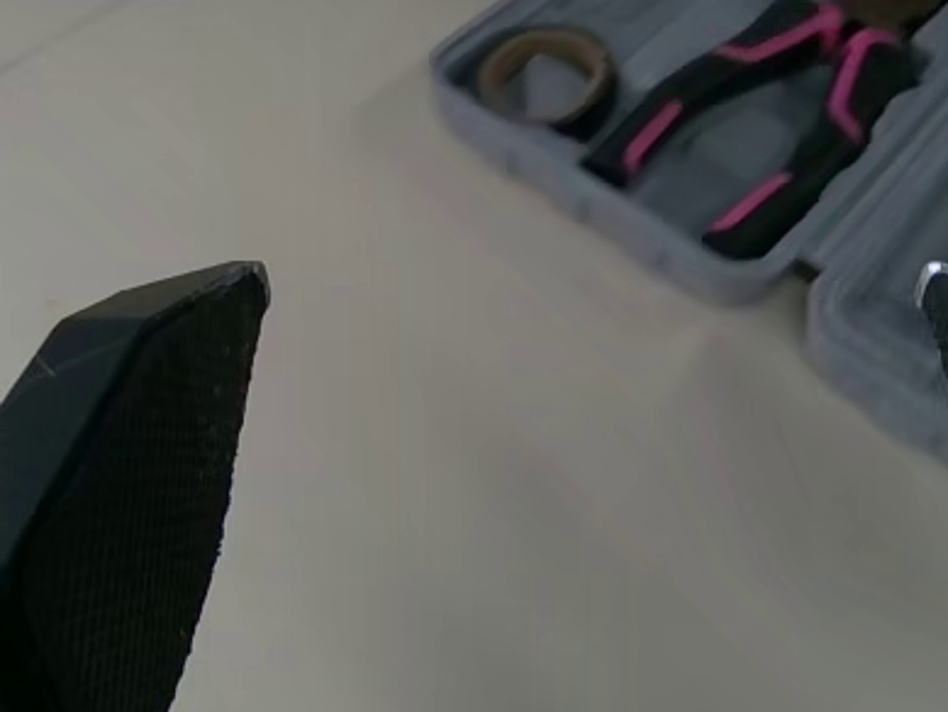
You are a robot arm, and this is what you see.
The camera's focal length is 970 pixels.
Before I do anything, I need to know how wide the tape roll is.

Approx. 4.0 cm

